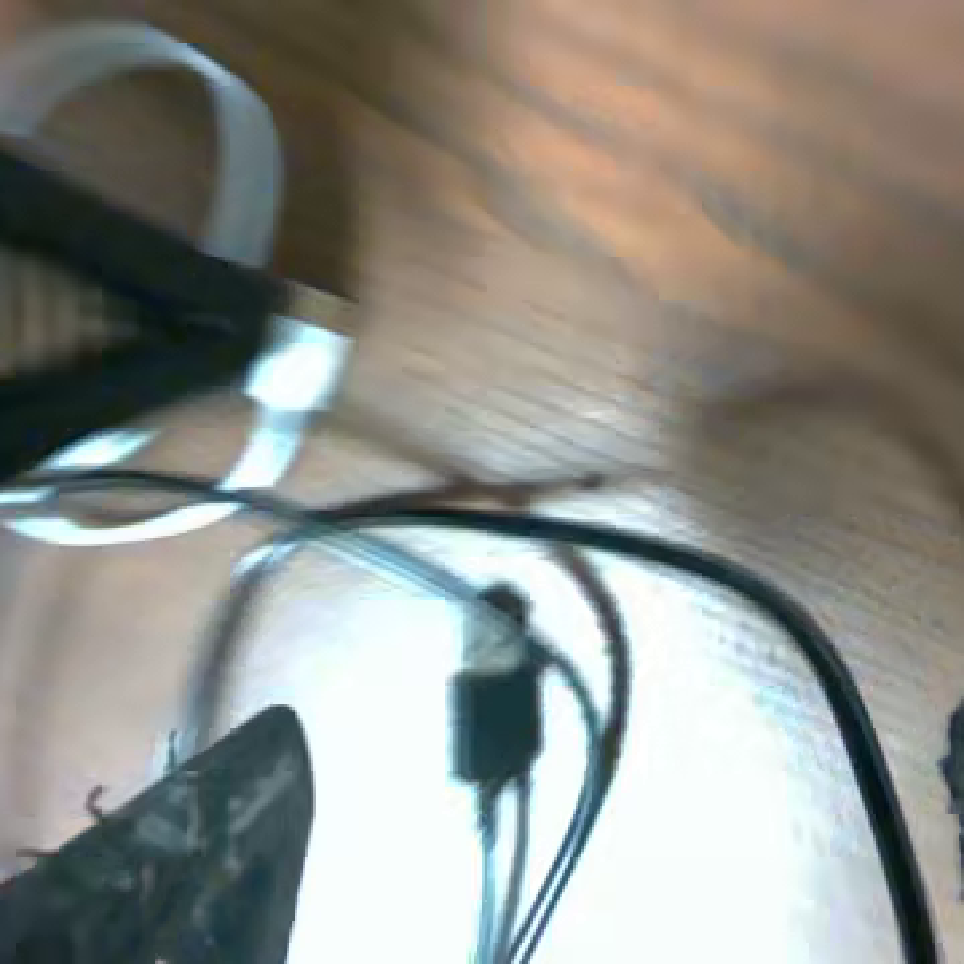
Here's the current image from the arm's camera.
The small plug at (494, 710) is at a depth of 0.176 m.
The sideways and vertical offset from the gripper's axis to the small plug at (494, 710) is 0.023 m left and 0.045 m down.
